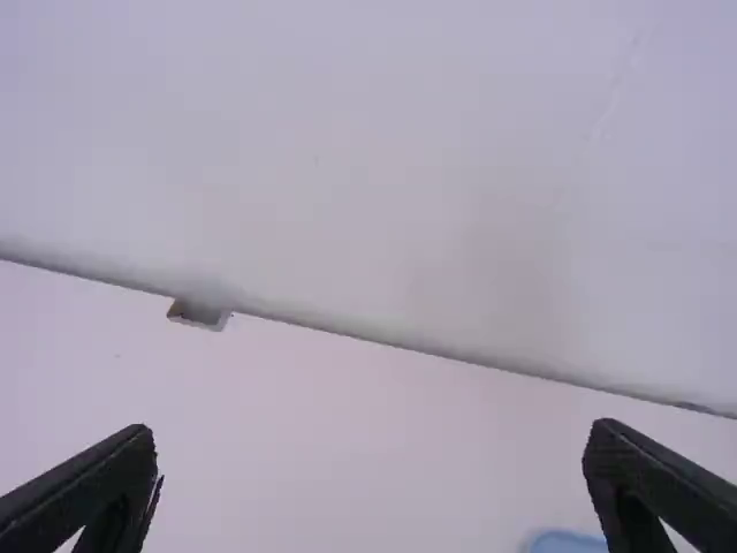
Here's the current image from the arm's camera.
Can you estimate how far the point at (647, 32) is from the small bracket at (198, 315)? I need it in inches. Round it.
Looks like 19 in.
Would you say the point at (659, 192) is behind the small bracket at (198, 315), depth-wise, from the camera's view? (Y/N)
N.
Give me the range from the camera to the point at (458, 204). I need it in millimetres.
I'd estimate 394 mm.
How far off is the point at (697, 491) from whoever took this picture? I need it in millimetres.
About 63 mm.
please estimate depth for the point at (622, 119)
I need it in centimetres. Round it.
I'd estimate 32 cm.
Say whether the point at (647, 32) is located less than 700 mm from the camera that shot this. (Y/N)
Y.
